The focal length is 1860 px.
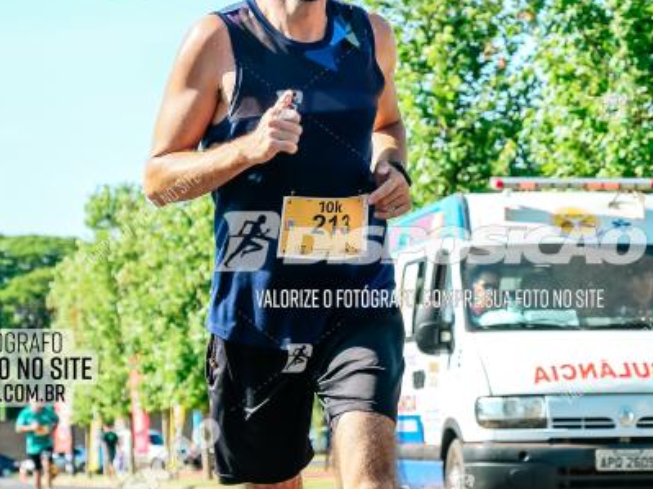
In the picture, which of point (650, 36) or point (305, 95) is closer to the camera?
point (305, 95)

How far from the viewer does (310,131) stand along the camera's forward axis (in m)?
4.85

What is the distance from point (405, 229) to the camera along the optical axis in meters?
17.9

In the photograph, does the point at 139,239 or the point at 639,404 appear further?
the point at 139,239

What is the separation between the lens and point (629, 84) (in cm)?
2195

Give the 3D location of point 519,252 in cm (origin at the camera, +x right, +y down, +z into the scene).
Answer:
(158, 7, 1516)

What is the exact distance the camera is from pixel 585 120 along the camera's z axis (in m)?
22.2

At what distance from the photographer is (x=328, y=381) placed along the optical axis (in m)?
4.84

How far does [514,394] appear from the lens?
14309 millimetres

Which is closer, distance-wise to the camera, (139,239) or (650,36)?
(650,36)

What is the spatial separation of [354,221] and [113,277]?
240ft

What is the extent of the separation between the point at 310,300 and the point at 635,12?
17.5 m

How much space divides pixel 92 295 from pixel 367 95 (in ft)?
251

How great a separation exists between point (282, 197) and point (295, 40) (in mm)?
457

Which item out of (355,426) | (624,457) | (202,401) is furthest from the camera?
(202,401)

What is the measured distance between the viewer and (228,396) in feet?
16.0

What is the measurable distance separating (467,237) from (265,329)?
1050 centimetres

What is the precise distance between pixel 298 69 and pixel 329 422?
0.94 meters

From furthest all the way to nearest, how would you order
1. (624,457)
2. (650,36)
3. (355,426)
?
(650,36)
(624,457)
(355,426)

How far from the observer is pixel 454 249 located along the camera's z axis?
15.4m

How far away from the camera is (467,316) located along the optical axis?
1497 cm

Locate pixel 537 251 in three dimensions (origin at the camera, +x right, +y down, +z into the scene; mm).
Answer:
(1725, 53, 15131)

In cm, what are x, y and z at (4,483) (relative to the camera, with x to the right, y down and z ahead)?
(-1336, 993, 7810)
